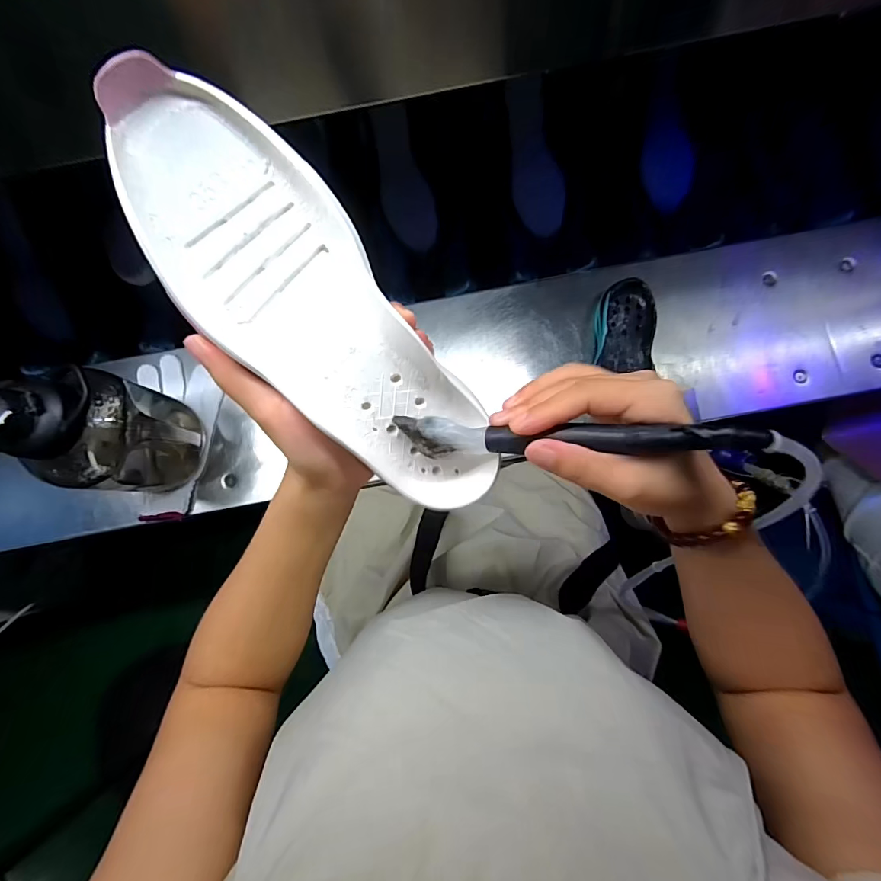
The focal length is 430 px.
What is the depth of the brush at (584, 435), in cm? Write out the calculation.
Edges: (401, 433), (770, 445)
Physical span across the line of sight: about 18.8 cm
Span in pixels = sqrt((770 - 401)^2 + (445 - 433)^2) = 369 px
Depth = focal length * physical span / span in pixels = 430 * 18.8 / 369 = 21.9 cm
